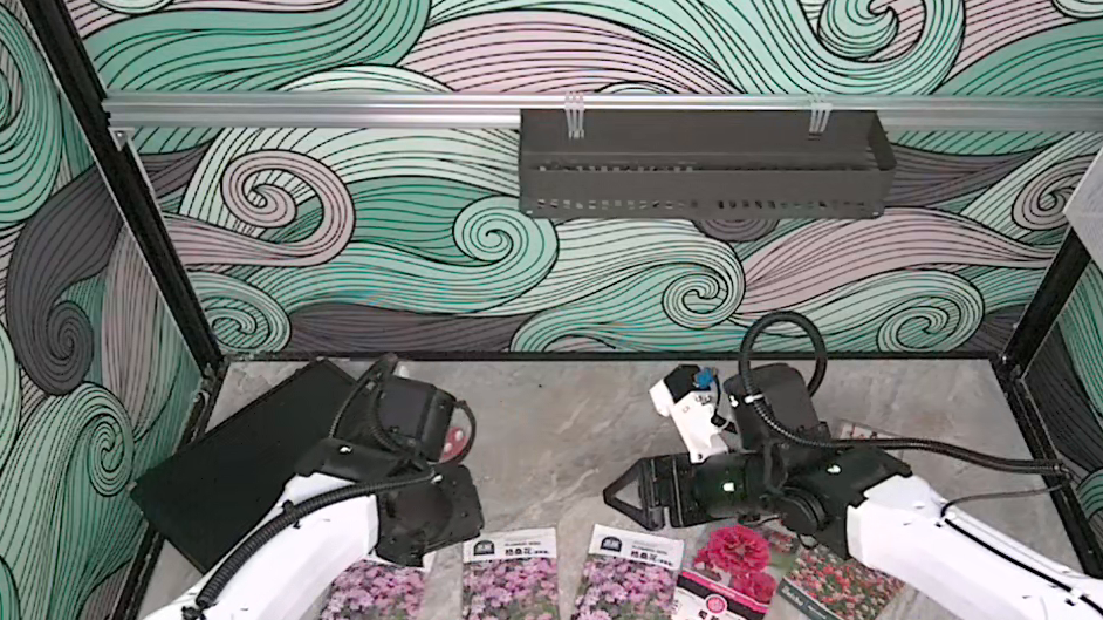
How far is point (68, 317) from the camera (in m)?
0.94
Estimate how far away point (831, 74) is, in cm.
95.3
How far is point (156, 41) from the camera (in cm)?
93.3
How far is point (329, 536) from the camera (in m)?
0.57
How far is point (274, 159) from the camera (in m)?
1.03
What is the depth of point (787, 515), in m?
0.66
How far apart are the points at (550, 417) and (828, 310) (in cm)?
43.2
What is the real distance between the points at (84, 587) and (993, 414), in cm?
117.4
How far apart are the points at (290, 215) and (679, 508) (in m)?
0.68
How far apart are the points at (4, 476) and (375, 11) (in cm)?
60.5
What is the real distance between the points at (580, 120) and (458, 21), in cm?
16.5
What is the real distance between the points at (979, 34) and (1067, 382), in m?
0.49
